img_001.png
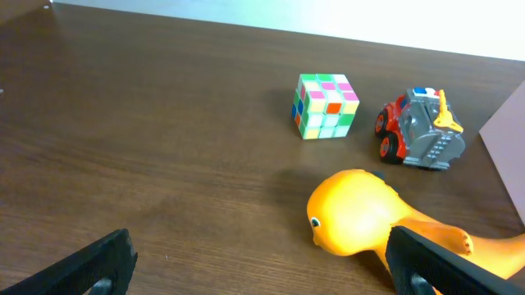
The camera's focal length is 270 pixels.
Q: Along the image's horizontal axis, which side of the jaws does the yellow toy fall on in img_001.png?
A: right
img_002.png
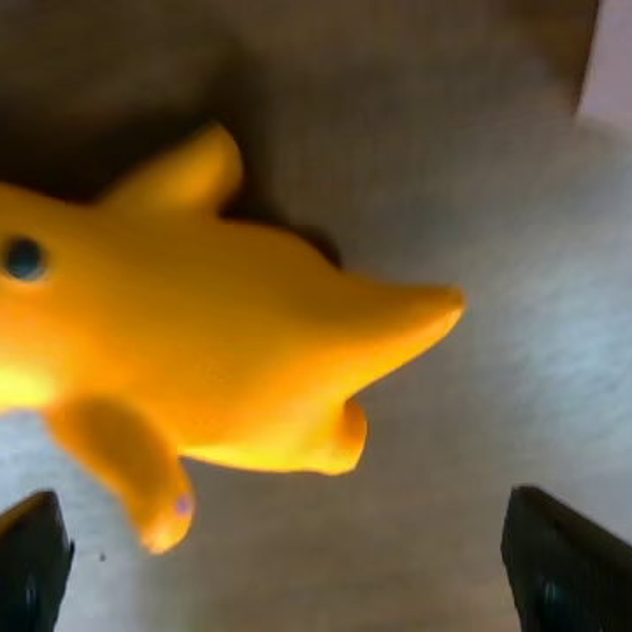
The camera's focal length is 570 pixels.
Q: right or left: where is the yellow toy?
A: left
